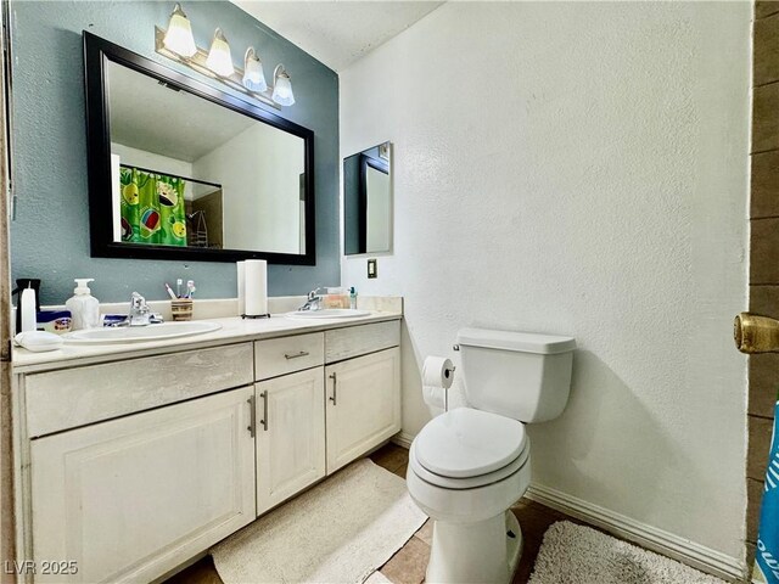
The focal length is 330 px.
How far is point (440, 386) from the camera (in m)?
1.31
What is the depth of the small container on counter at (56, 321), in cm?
109.5
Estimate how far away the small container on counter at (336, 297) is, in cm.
198.3
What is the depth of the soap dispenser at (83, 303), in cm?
115.6
